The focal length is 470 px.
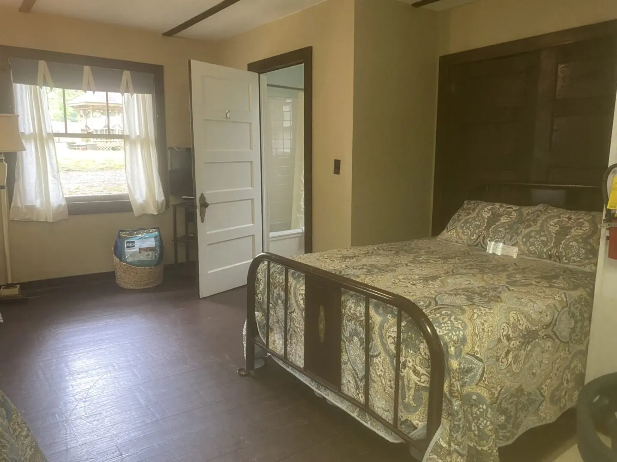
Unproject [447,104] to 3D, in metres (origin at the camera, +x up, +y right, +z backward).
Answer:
(1.03, 1.13, -3.78)

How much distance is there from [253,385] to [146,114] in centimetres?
310

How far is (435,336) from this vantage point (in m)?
1.58

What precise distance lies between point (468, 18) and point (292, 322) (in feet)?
8.98

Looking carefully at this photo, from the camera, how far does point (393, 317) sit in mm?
1812

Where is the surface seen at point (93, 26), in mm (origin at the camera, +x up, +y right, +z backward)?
(1870, -1960, -4258)

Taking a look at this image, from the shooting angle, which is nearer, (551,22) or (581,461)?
(581,461)

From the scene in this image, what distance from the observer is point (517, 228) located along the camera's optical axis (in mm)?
2891

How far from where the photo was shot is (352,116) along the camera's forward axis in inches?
133

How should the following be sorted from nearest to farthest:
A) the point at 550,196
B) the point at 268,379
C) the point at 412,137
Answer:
the point at 268,379 < the point at 550,196 < the point at 412,137

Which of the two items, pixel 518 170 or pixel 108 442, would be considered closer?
pixel 108 442

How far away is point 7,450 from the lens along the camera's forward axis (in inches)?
46.6

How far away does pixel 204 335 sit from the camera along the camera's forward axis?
3.23 meters

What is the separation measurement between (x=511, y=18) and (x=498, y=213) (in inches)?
55.1

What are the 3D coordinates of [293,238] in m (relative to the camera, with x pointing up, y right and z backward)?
(-0.08, -0.16, -4.98)

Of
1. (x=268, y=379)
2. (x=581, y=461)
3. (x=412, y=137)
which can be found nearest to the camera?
(x=581, y=461)

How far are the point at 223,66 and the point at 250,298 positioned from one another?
2.80 meters

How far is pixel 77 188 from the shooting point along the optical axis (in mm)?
4418

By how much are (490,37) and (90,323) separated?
3.64 metres

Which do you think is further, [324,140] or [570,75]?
[324,140]

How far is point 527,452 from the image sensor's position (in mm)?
1981

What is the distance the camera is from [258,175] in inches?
173

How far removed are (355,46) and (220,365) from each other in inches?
92.1
